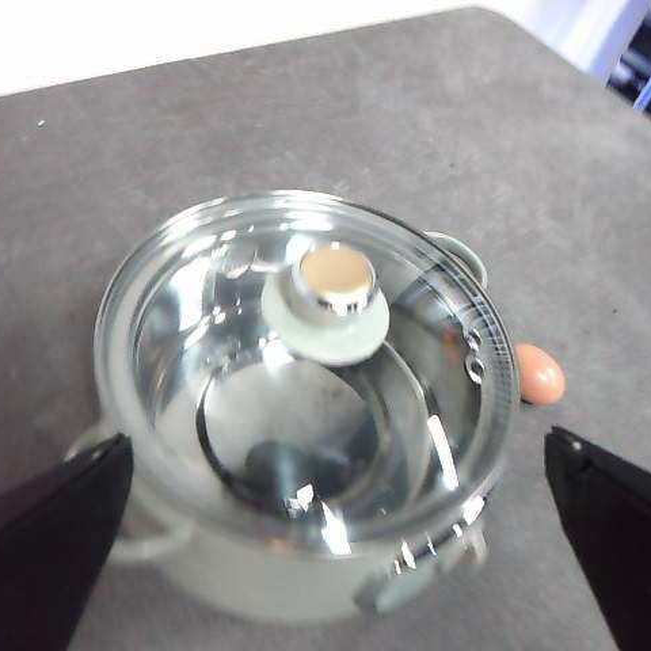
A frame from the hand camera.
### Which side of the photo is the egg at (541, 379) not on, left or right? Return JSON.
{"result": "left"}

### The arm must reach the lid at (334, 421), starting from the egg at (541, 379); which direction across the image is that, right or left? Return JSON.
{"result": "left"}

